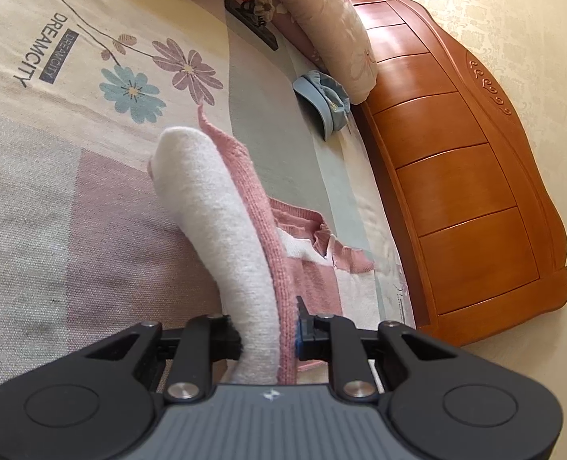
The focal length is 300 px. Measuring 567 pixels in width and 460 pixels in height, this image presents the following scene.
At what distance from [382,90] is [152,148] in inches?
43.71

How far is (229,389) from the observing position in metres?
0.06

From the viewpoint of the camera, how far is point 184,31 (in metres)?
0.32

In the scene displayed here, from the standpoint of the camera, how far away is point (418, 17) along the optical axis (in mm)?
1147

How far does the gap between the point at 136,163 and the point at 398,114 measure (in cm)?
106.0

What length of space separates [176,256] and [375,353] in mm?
167

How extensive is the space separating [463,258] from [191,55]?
0.90 metres

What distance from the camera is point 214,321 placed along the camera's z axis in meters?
0.11

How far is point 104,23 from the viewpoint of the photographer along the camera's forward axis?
210mm

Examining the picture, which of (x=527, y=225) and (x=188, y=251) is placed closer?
(x=188, y=251)

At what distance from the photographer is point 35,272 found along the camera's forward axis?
0.399 ft

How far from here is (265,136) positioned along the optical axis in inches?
16.13

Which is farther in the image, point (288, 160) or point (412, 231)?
point (412, 231)

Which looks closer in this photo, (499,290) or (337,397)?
(337,397)

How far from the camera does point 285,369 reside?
0.11 m

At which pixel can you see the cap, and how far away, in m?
(326,98), 0.632 m

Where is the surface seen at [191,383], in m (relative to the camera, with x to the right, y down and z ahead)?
(-0.022, 0.038, 0.064)

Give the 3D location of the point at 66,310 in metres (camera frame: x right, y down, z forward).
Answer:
(-0.122, 0.046, 0.132)
